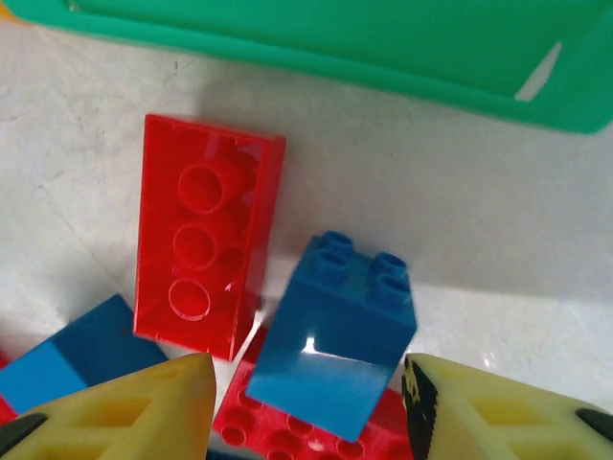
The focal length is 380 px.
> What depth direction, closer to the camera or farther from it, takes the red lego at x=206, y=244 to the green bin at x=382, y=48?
Closer.
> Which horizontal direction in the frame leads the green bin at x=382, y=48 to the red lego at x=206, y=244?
Left.
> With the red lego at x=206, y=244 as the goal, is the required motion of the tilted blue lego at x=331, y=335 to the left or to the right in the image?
Left.
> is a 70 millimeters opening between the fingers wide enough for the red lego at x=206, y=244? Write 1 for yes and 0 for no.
1
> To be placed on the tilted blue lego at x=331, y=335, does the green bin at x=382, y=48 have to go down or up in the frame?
Down.
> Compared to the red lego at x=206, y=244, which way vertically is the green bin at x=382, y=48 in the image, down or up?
Up.
